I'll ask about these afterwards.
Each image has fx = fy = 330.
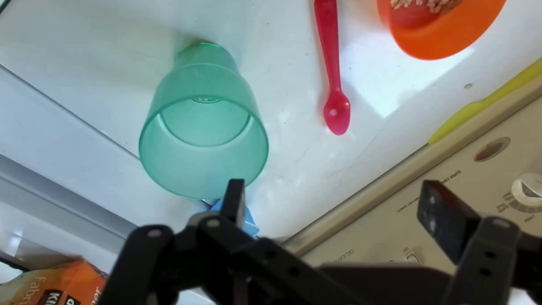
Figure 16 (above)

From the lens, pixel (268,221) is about 0.479 meters away.
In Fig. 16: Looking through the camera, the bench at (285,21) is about 0.318 meters away.
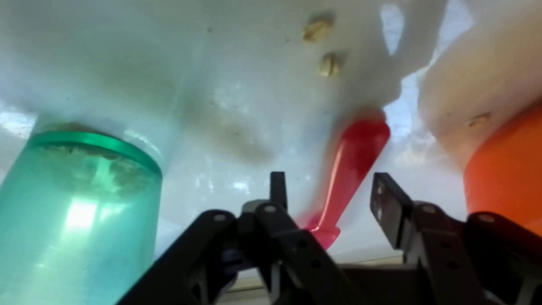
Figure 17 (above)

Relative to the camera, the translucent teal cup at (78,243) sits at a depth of 0.121 meters.
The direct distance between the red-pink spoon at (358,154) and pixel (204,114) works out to 0.072 meters.
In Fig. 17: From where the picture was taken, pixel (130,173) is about 0.149 meters away.
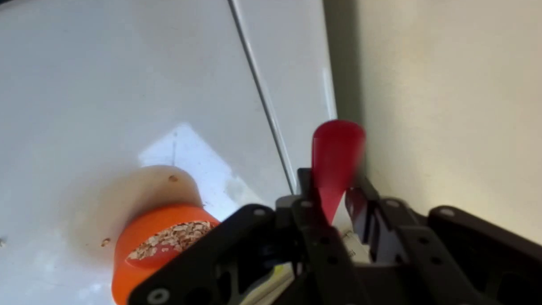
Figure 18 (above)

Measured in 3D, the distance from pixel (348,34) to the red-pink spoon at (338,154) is 0.302 meters.
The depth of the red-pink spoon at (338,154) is 0.144 meters.
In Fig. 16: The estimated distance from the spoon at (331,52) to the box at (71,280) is 0.428 meters.
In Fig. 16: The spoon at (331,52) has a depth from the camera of 0.335 meters.
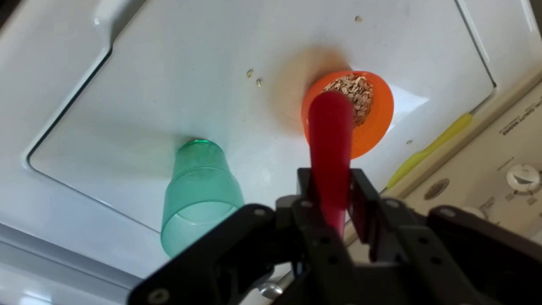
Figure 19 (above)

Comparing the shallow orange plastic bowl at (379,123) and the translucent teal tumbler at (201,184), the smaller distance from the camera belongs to the translucent teal tumbler.
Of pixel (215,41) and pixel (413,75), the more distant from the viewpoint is pixel (413,75).
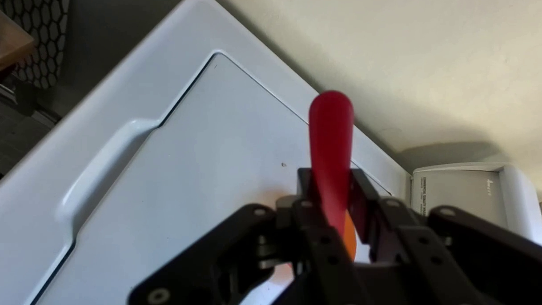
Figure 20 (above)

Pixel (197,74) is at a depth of 0.465 meters.
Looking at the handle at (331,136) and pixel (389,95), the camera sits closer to the handle at (331,136).
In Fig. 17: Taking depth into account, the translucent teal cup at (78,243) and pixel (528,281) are 0.152 meters apart.
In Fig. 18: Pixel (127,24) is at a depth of 0.229 meters.
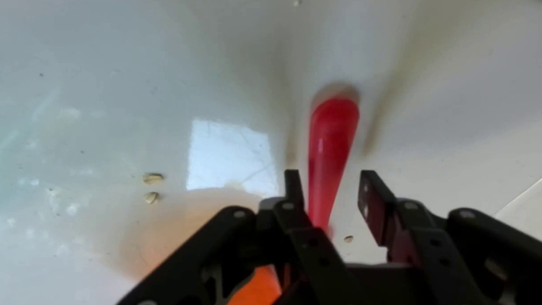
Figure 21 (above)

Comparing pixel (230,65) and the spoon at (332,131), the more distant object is the spoon at (332,131).
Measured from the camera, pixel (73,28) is 0.112 meters away.
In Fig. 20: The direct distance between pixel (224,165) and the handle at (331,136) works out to 0.292 meters.
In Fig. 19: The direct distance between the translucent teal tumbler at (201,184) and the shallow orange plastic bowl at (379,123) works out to 0.247 meters.
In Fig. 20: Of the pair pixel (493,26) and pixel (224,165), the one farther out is pixel (493,26).
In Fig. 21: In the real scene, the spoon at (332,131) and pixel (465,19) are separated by 0.068 meters, point to point.
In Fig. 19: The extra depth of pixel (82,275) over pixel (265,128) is 0.075 meters.
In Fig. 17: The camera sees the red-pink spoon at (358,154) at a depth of 0.151 meters.
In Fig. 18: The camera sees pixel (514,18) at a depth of 0.231 meters.
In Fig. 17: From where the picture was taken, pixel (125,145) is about 0.151 meters away.
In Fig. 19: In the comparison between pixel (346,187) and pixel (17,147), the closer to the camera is pixel (346,187).
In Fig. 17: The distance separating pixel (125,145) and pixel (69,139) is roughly 0.022 meters.
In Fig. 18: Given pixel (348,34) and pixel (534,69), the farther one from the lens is pixel (348,34).
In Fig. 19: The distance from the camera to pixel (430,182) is 0.546 meters.
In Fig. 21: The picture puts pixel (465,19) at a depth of 0.130 meters.
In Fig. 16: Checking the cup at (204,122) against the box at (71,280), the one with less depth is the cup.
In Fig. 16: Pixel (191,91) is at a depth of 0.205 meters.
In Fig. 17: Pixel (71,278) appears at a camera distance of 0.113 meters.
